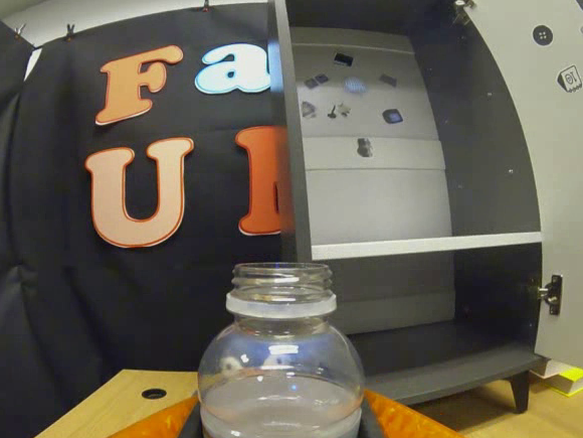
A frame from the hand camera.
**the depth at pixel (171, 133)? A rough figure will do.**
Approx. 80 centimetres

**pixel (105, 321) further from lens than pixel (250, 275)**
Yes

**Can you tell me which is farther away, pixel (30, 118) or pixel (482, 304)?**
Pixel (30, 118)

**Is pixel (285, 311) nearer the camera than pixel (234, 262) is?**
Yes

